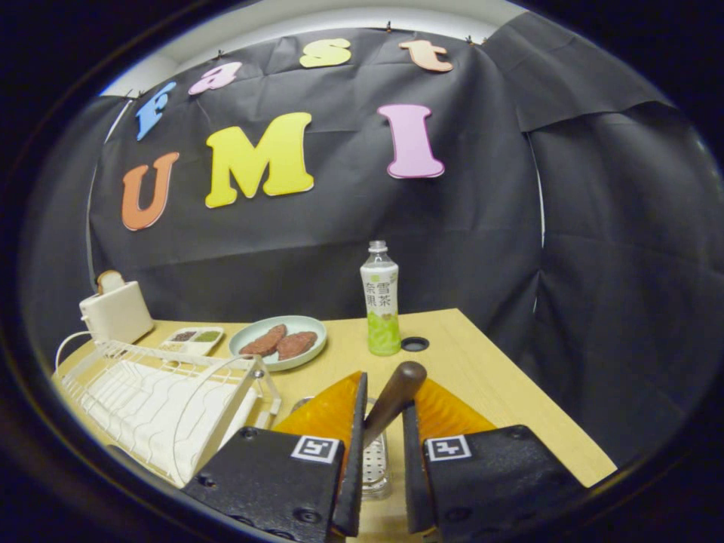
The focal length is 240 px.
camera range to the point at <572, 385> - 43.2 centimeters
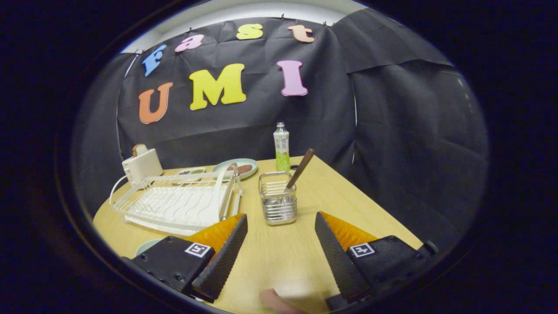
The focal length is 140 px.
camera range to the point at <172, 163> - 70.4 centimeters
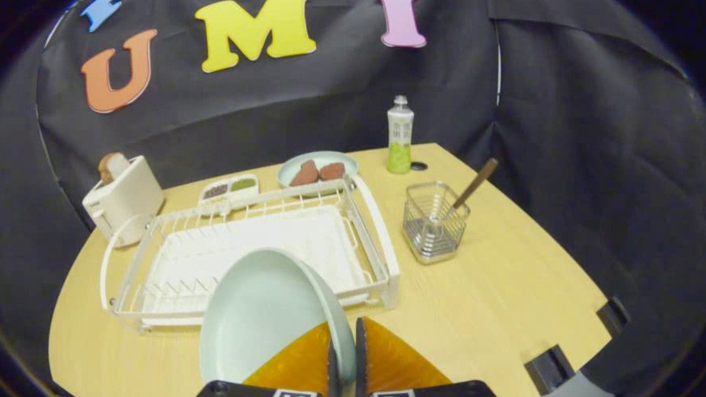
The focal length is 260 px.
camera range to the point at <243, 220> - 48.5 centimeters
